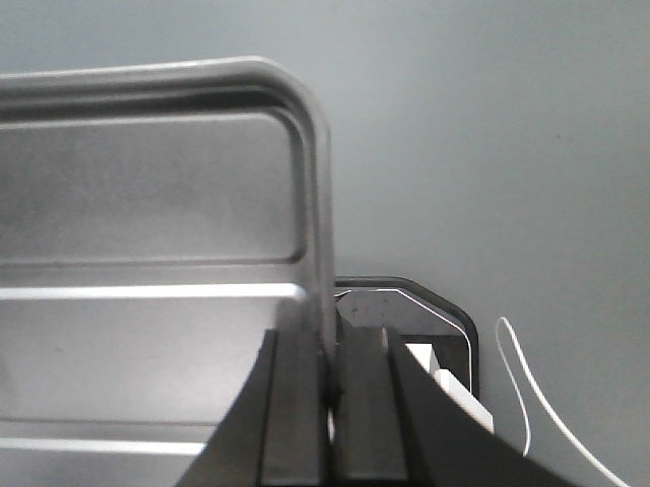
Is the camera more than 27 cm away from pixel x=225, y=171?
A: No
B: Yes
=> A
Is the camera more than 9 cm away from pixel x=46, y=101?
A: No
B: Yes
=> B
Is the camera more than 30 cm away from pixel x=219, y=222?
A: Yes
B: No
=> B
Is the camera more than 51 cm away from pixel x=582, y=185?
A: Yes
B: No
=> A
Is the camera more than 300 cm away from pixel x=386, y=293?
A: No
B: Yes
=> A
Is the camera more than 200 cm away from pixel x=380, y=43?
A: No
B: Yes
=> A
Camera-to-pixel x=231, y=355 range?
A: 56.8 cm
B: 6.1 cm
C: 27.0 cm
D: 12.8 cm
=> D
